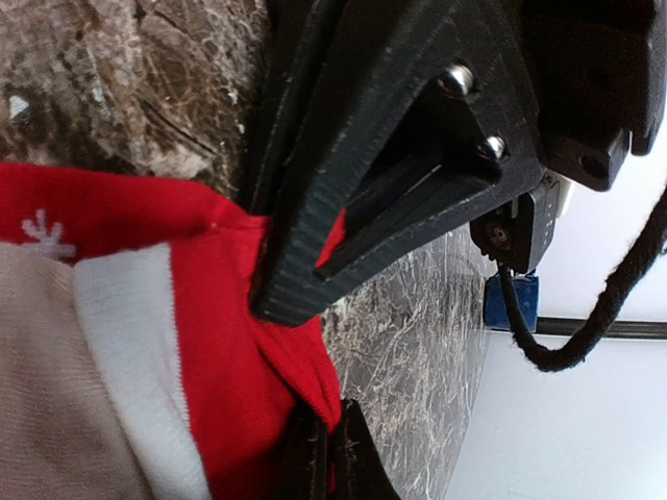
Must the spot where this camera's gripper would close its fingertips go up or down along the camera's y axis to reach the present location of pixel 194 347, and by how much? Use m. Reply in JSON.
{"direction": "up", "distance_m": 0.033}

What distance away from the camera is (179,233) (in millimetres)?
66

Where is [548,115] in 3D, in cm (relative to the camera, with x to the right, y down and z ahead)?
(5.2, -3.1, 6.8)

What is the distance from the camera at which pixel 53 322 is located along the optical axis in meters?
0.048

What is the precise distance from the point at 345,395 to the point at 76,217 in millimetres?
121

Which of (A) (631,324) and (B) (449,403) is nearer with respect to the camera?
(B) (449,403)

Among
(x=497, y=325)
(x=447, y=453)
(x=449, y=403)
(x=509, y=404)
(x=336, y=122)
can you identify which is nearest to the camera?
(x=336, y=122)

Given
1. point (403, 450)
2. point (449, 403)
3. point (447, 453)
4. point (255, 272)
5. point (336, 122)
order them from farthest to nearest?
point (447, 453), point (449, 403), point (403, 450), point (255, 272), point (336, 122)

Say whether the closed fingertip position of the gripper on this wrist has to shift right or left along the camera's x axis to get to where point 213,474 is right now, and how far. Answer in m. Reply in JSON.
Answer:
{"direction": "left", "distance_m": 0.024}

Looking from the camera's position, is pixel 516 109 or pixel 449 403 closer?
pixel 516 109

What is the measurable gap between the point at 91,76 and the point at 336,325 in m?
0.110

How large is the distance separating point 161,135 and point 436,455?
364 mm

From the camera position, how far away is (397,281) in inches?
7.18

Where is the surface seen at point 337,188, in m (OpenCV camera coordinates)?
(0.002, -0.011, 0.064)

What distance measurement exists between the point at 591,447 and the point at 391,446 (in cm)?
54.4

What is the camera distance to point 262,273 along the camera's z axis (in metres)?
0.074

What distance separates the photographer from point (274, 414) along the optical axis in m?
0.075

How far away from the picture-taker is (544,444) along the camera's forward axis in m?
0.484

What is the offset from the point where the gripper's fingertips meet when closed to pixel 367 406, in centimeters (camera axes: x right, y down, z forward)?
(2.0, 2.2, 6.4)

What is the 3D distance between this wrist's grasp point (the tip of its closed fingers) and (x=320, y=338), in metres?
0.028

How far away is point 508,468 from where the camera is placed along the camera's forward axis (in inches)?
18.61

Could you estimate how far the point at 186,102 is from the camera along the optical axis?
7.2 cm

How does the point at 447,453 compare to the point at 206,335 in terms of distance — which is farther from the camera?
the point at 447,453

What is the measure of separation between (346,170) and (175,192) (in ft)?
0.108

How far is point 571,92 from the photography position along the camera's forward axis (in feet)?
0.204

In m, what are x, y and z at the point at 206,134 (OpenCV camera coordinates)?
(-0.027, -0.027, 0.078)

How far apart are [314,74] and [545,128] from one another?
54mm
